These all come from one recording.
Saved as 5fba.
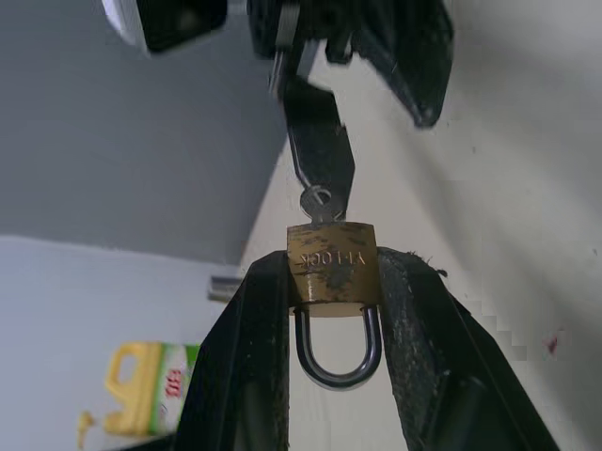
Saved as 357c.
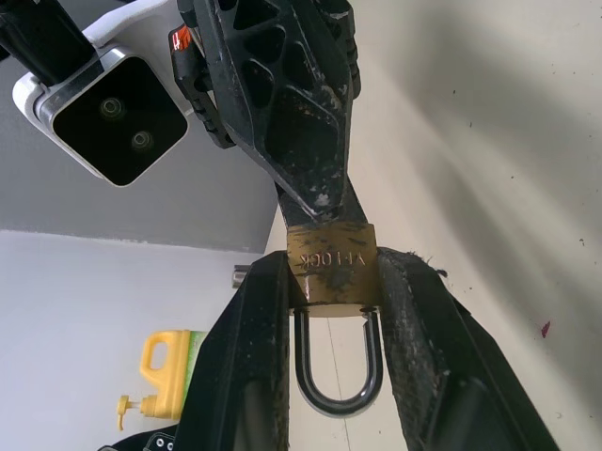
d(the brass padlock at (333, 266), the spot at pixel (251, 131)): 36mm
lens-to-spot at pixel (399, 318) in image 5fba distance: 76mm
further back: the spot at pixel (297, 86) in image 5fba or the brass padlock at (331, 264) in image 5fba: the spot at pixel (297, 86) in image 5fba
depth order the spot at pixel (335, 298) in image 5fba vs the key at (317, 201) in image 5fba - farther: the key at (317, 201) in image 5fba
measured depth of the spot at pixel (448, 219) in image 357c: 215mm
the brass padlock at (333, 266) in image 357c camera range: 89mm
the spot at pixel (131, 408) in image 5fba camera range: 482mm
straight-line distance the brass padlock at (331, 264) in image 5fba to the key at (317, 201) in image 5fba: 33mm
